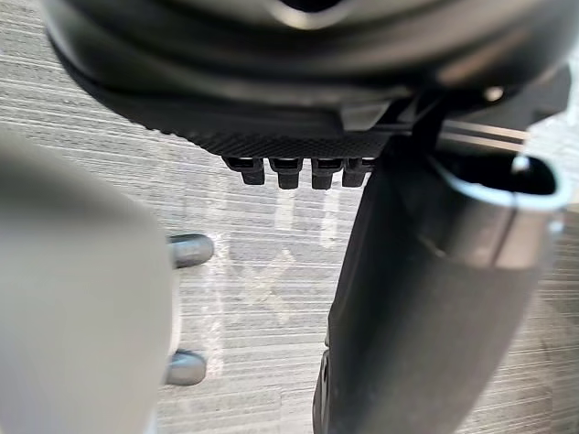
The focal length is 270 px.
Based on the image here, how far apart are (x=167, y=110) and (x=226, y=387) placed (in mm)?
663

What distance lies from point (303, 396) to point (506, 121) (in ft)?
2.38

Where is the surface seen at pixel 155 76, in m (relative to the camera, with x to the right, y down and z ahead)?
(-0.021, -0.022, 0.046)

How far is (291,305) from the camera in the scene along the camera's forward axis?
624 millimetres

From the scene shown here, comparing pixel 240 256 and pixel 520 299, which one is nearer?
pixel 520 299

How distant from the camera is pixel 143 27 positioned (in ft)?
0.13

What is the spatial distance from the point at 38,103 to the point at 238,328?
0.56m

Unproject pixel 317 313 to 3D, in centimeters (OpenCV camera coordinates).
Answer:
(6.9, 23.3, 64.0)

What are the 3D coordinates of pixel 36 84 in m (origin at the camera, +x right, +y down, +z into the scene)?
(-0.444, -0.231, 0.498)

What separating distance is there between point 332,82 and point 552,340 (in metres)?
1.29

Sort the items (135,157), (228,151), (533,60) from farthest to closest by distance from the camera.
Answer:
(135,157)
(228,151)
(533,60)

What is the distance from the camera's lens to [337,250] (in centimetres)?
66.0

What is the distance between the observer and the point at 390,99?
1.76 inches

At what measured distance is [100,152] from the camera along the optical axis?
52.3cm

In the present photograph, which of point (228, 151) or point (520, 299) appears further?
point (228, 151)

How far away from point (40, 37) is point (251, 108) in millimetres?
696

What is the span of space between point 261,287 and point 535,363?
973 mm

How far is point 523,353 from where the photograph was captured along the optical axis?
82.5 cm

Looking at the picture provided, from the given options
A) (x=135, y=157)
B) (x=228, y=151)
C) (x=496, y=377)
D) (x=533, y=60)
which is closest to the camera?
(x=533, y=60)

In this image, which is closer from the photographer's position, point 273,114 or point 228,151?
point 273,114

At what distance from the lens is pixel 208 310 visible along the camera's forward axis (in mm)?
576

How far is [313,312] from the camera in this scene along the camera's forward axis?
638mm

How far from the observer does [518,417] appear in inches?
31.98
